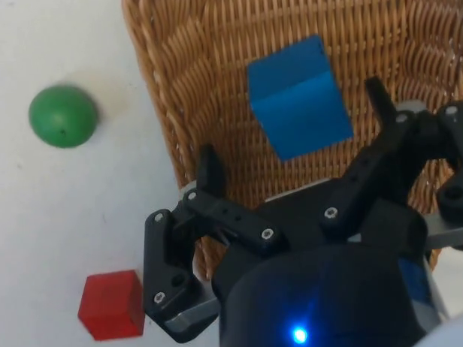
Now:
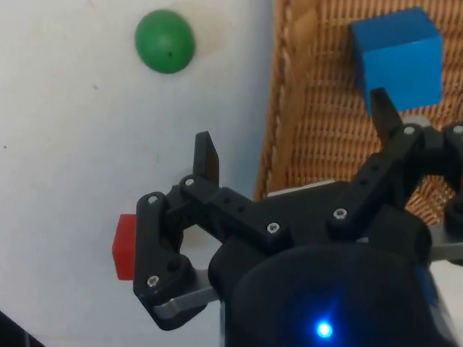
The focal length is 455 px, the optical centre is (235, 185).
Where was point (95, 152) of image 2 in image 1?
[43, 222]
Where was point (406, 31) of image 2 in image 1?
[293, 70]
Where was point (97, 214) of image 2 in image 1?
[65, 277]
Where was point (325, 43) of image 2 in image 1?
[230, 87]
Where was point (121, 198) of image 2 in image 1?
[83, 260]
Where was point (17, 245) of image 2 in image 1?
[3, 315]
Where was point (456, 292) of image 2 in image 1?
[461, 300]
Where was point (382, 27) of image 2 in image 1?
[273, 67]
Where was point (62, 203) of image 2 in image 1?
[29, 272]
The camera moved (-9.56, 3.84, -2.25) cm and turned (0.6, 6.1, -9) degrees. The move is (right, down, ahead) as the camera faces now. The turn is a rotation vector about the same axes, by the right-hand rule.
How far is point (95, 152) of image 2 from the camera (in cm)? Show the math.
In image 1: (43, 222)
Lens distortion: small
With the camera's turn undone = (43, 222) rotated by (-0.6, -6.1, 9) degrees = (-21, 193)
Disparity in x = -21 - 95 = -116 px
Pixels from centre = -21 - 235 = -256 px
Depth = (focal length × move right - pixels from centre × move ahead) / disparity = (455 × (-9.56) - (-256) × (-2.25)) / (-116) = (-4349.8 - 576) / (-116) = -4925.8 / (-116) = 42.5 cm
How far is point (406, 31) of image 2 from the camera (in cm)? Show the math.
In image 1: (293, 70)
Lens distortion: small
With the camera's turn undone = (293, 70) rotated by (-0.6, -6.1, 9) degrees = (261, 83)
Disparity in x = 261 - 406 = -145 px
Pixels from centre = 261 - 235 = 26 px
Depth = (focal length × move right - pixels from centre × move ahead) / disparity = (455 × (-9.56) - 26 × (-2.25)) / (-145) = (-4349.8 - (-58.5)) / (-145) = -4291.3 / (-145) = 29.6 cm
